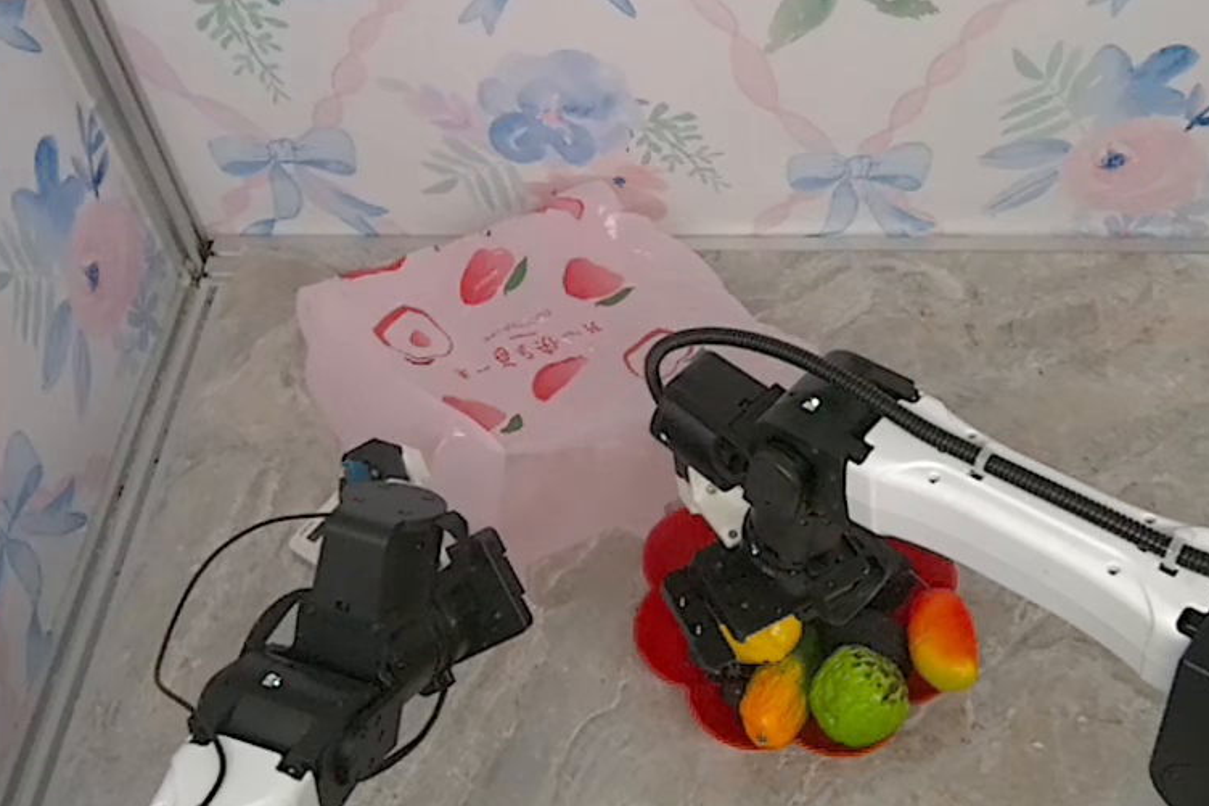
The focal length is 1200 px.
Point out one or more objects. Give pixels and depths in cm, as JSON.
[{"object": "yellow fruit", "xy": [777, 641], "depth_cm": 86.1}, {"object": "green custard apple", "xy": [860, 700], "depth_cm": 82.9}, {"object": "red-yellow pear", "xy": [946, 644], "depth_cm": 87.5}, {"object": "pink plastic bag", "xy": [512, 359], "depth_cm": 98.0}, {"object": "red flower-shaped plate", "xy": [663, 649], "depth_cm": 91.9}]
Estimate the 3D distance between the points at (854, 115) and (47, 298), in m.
0.75
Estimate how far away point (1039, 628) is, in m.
0.98
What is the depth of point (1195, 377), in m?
1.15
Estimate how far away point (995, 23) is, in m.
1.09
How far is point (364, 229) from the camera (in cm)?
127.4
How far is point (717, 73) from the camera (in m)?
1.13
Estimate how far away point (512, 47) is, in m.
1.11
